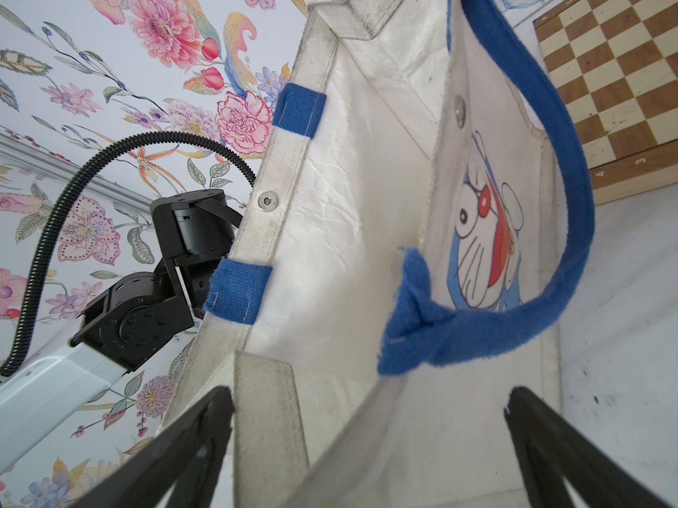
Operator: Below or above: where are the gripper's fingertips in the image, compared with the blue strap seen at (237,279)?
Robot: Below.
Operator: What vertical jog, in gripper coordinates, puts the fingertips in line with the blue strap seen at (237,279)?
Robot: 24 mm down.
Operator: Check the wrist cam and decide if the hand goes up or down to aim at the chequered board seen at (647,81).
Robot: Up.
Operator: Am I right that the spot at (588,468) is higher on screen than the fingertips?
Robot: No.
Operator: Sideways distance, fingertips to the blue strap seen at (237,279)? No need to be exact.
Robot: 94 mm to the left.
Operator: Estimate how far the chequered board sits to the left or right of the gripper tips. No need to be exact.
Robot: 234 mm to the right.
